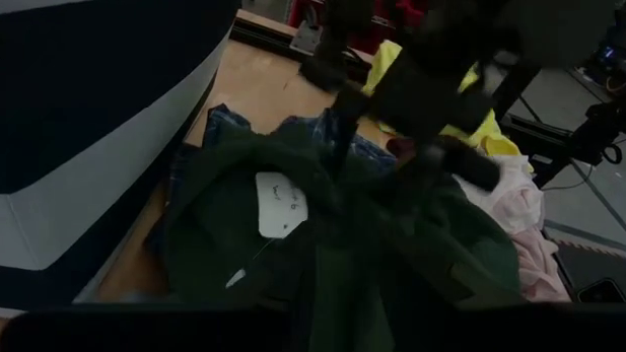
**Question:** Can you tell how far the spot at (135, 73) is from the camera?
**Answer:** 0.158 metres

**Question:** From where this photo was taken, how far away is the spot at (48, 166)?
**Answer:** 0.127 metres

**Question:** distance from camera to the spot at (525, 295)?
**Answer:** 0.320 metres

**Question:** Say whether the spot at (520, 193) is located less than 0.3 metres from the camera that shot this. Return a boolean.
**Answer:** False

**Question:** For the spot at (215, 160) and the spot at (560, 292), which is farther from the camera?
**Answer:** The spot at (560, 292)

